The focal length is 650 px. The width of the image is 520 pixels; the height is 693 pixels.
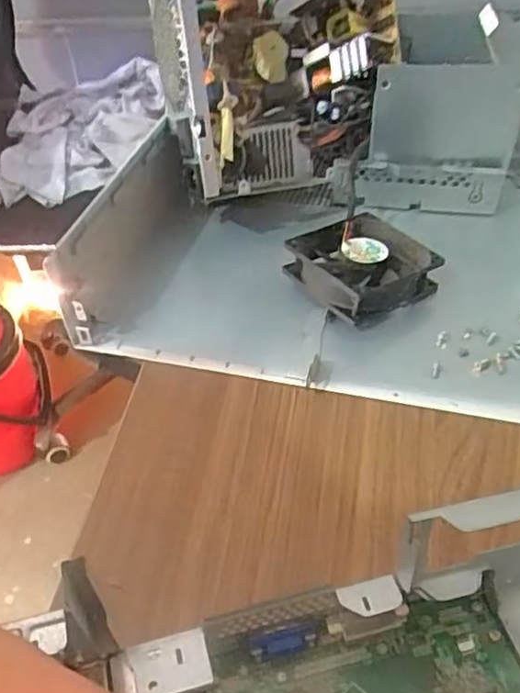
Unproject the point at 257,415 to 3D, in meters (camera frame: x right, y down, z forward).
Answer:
(-0.001, 0.042, 0.388)

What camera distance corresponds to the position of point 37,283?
156.5cm

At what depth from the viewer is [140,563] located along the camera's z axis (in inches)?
12.59

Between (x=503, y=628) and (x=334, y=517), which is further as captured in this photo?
(x=334, y=517)

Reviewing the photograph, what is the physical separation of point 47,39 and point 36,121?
9.90 inches

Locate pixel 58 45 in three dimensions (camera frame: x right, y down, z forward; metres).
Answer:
(-0.371, -0.546, 1.266)

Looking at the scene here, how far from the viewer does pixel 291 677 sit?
0.27 meters

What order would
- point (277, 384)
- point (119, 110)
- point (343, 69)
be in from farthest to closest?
point (119, 110) > point (343, 69) > point (277, 384)

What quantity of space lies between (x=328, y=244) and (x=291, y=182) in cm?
8.9

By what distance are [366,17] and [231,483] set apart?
401mm

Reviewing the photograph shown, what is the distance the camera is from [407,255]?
0.45 m

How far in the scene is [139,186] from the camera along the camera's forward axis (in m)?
0.52

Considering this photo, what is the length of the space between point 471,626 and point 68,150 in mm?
962

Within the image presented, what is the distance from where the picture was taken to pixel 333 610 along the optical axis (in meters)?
0.28

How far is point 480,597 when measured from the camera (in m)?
0.29

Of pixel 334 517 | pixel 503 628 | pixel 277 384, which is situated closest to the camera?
pixel 503 628

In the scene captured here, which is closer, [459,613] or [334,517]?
[459,613]

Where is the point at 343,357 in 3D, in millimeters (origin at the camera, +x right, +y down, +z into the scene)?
(54, 8, 424)

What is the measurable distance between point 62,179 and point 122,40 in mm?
355

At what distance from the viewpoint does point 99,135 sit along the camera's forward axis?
1.09m

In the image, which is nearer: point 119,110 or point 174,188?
point 174,188

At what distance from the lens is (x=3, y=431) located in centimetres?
112.6

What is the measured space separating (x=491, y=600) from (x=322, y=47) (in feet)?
1.42
